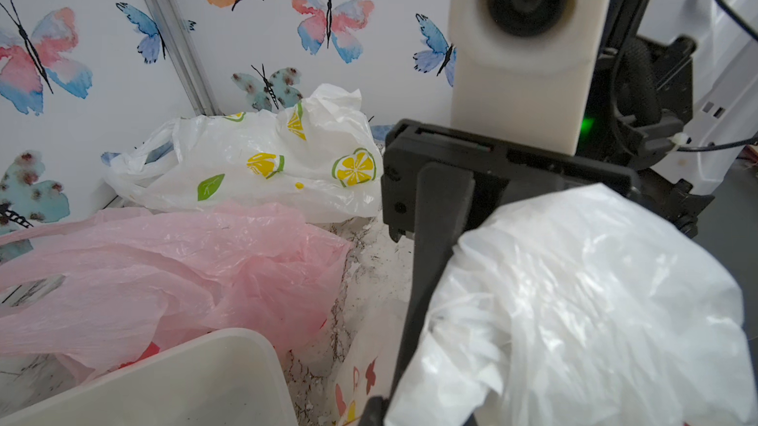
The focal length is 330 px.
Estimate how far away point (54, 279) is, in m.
0.246
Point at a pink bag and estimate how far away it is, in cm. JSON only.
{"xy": [171, 276], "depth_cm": 27.7}
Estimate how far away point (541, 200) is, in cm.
9.4
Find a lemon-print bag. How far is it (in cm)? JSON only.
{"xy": [301, 158], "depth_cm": 48.2}
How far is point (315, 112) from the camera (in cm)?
46.0
